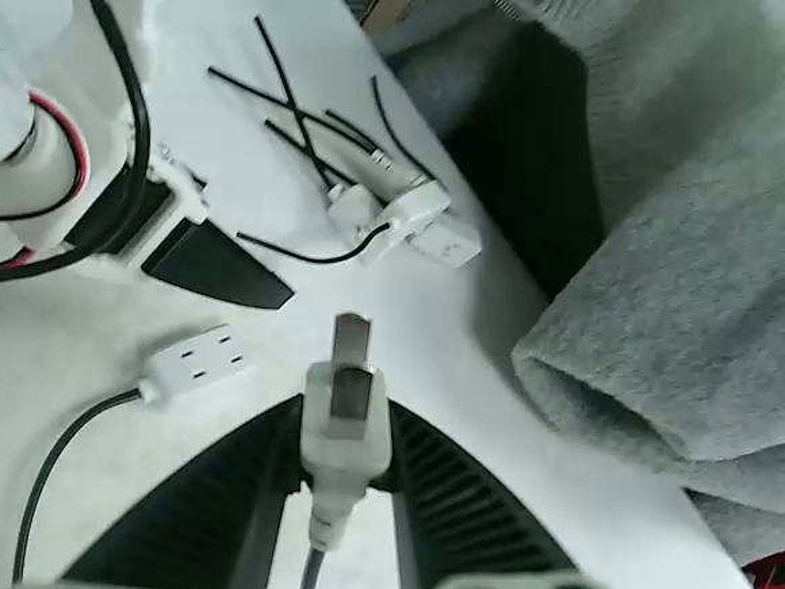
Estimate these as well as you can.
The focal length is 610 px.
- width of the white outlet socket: 1in
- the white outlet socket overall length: 2in
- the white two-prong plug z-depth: 5in
